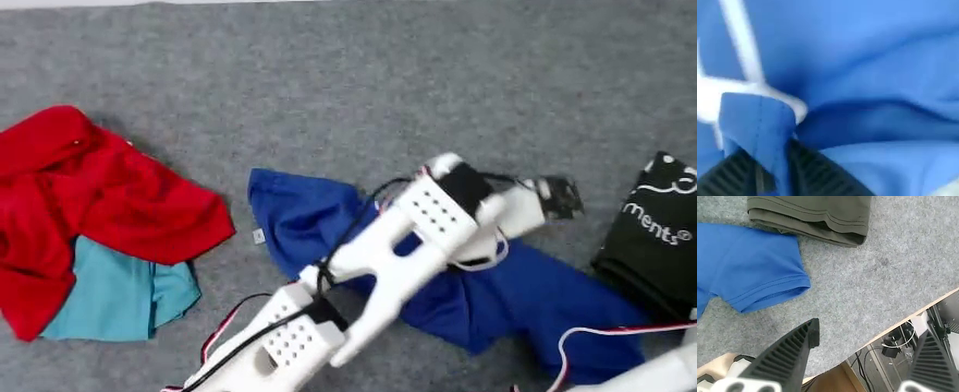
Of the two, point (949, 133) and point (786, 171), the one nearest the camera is point (786, 171).
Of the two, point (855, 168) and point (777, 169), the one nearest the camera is point (777, 169).
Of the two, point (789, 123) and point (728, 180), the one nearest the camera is point (728, 180).
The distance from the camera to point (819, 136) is 0.139 m.
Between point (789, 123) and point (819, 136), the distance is 0.020 m.
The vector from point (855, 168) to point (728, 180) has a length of 0.055 m.
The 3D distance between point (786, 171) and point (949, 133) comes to 0.065 m.
